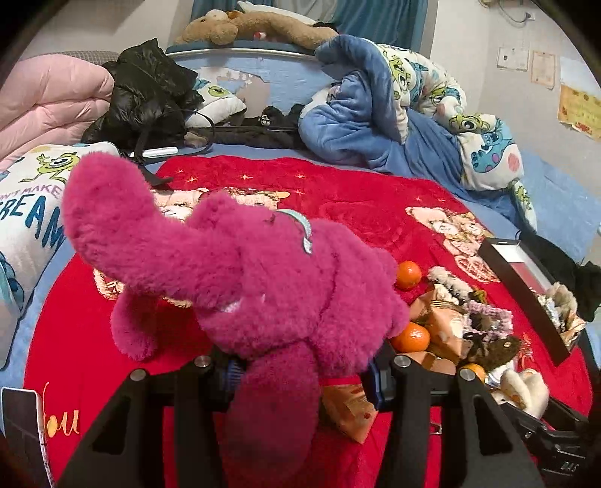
Q1. Range to the blue blanket @ 360,112?
A1. Approx. 67.4 centimeters

Q2. is the black jacket @ 147,89 closer than 20 centimeters to the camera
Write 1 for yes and 0 for no.
A2. 0

Q3. What's the depth to the red blanket @ 349,202?
A3. Approx. 46.5 centimeters

Q4. Does the magenta plush toy @ 240,270 fall at a range of less than 16 centimeters from the camera? Write 1 for yes and 0 for no.
A4. 1

